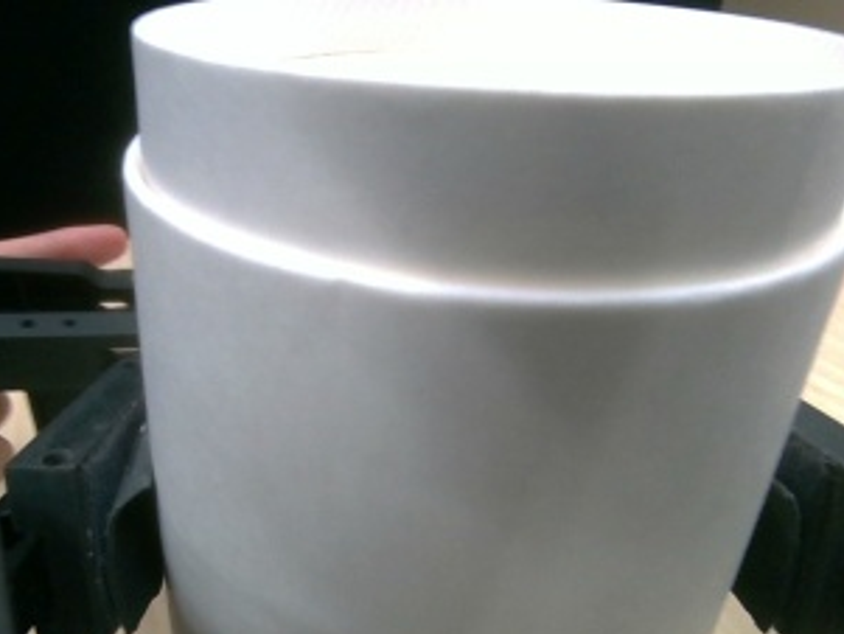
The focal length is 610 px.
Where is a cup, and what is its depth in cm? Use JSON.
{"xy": [472, 349], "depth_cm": 4.0}
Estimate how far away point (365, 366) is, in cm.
4.2
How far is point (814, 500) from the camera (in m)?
0.067
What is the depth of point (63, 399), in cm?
16.9
